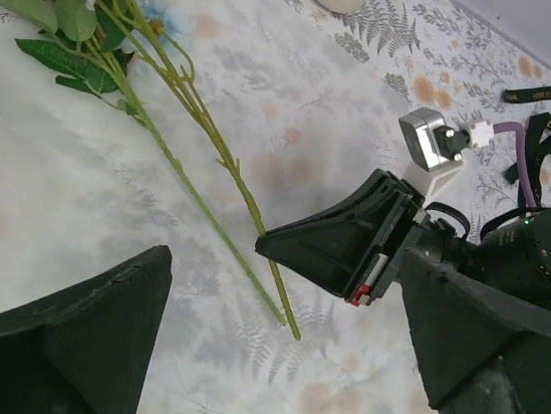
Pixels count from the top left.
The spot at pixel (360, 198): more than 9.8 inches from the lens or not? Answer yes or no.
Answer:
yes
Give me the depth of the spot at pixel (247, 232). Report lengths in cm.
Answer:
approx. 38.4 centimetres
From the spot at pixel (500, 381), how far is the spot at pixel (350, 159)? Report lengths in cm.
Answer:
approx. 39.6 centimetres
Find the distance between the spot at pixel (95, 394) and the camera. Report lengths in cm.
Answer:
approx. 9.3 centimetres
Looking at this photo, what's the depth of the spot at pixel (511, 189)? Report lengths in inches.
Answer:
approx. 23.8 inches
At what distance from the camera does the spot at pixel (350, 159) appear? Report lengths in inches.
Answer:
approx. 18.1 inches
